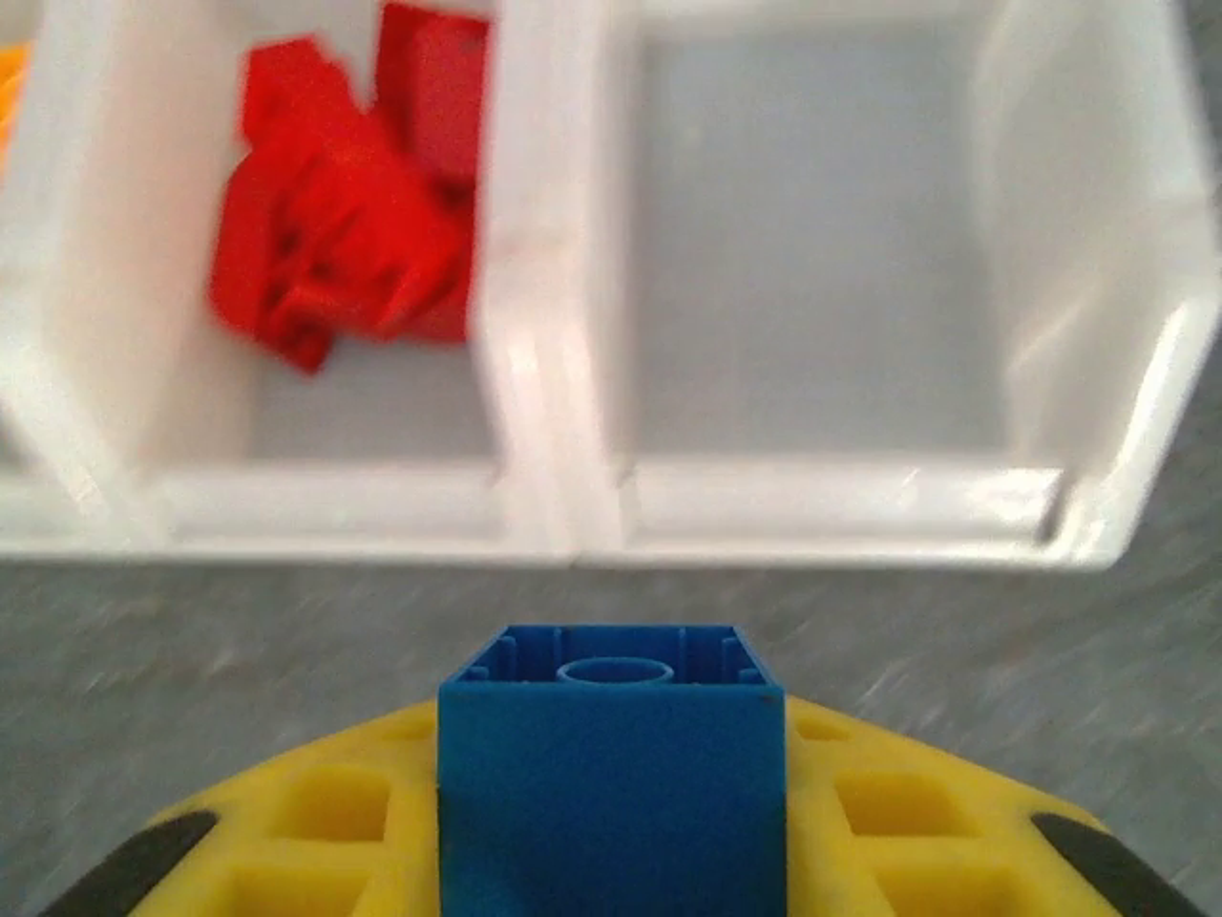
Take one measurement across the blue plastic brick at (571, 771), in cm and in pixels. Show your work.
Actual size ≈ 3.1 cm
Opposite edges: (440, 771), (783, 771)
Size in the image = 783 - 440 = 343 px
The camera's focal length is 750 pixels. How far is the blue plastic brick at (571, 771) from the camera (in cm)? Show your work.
Distance from the camera = focal length × actual size / size in the image = 750 × 3.1 / 343 = 6.8 cm
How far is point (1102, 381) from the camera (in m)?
0.142
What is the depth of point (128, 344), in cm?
18.7
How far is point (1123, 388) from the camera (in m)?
0.136
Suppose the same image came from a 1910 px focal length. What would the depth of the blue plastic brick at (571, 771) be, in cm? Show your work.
Distance from the camera = focal length × actual size / size in the image = 1910 × 3.1 / 343 = 17.3 cm
